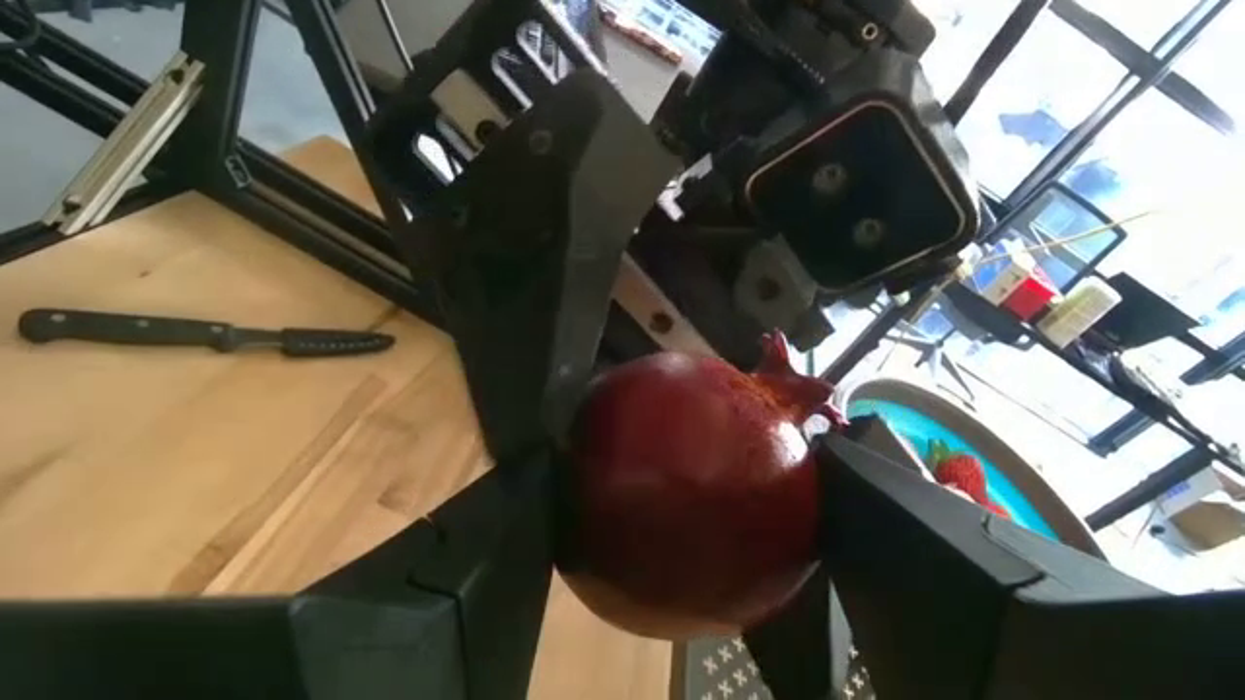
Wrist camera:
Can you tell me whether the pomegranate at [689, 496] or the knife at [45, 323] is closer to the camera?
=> the pomegranate
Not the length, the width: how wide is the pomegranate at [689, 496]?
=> 1.4 inches
